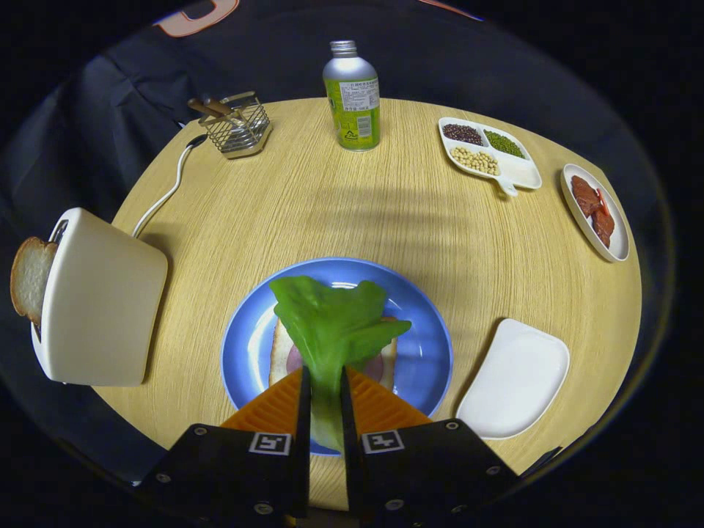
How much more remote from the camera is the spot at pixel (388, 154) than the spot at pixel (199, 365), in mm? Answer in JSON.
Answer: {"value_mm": 93}
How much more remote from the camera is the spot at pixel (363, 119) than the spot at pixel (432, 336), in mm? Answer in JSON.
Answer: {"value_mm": 60}
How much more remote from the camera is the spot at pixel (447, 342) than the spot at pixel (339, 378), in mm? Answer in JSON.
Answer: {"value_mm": 47}
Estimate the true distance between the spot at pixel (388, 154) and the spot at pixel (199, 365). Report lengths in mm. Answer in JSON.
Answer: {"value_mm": 402}
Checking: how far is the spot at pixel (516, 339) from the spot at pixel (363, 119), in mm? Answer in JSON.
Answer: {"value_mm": 335}
